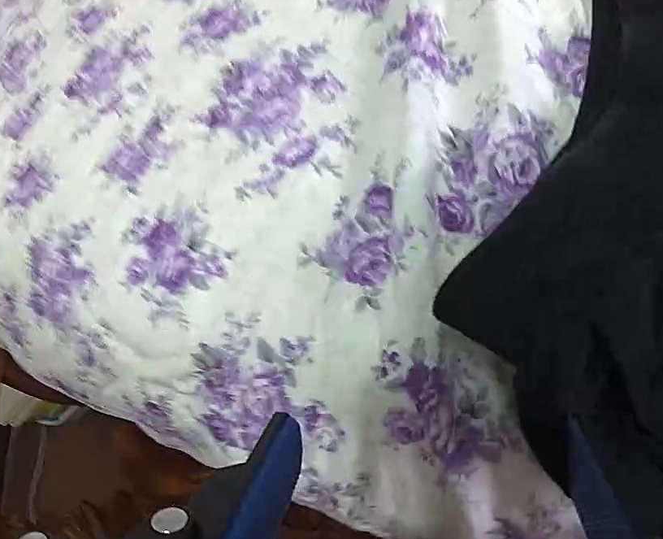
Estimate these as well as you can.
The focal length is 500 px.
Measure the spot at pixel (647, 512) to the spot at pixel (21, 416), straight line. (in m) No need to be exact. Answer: ~1.48 m
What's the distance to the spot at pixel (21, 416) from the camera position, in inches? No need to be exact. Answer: ~46 in
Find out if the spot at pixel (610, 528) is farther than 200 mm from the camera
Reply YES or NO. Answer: NO
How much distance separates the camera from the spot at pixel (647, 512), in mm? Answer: ~66 mm
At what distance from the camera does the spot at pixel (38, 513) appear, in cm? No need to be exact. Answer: ~110 cm
